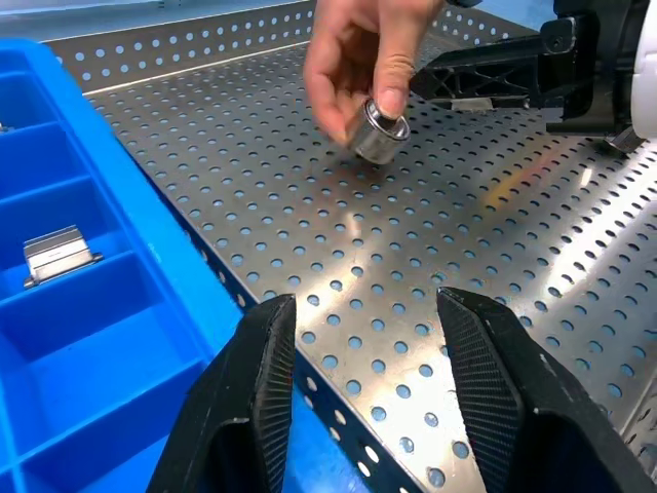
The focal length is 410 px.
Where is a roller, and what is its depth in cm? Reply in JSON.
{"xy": [377, 130], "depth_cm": 24.7}
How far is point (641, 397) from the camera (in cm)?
19.1
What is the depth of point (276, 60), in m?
0.405
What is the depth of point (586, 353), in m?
0.204
